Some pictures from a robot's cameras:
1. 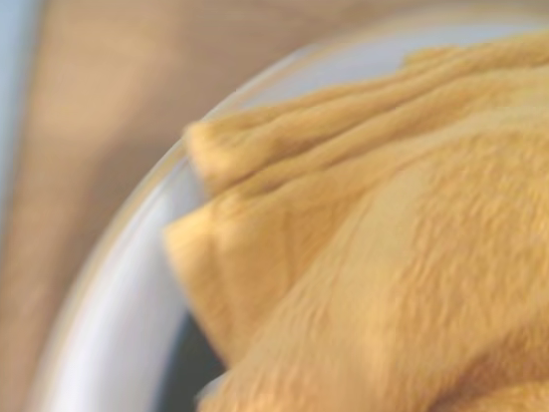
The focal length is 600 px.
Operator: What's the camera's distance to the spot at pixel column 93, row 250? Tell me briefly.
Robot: 17.9 cm.
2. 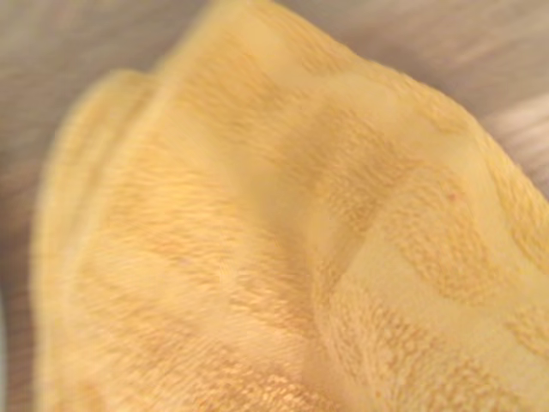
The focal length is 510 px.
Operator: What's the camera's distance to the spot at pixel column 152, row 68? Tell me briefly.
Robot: About 21.7 cm from the camera.
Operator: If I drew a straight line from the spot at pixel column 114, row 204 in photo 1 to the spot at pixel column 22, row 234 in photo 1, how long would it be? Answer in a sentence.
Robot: My estimate is 2.8 cm.
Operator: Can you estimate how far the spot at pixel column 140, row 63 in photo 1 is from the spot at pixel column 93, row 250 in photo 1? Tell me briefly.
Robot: About 6.1 cm apart.
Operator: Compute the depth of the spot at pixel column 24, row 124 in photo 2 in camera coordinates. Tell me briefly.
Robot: 22.7 cm.
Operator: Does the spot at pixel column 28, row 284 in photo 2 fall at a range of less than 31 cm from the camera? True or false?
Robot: true
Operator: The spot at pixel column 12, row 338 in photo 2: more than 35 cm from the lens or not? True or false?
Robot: false
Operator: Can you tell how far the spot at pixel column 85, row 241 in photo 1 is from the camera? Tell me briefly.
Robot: 18.0 cm, roughly.
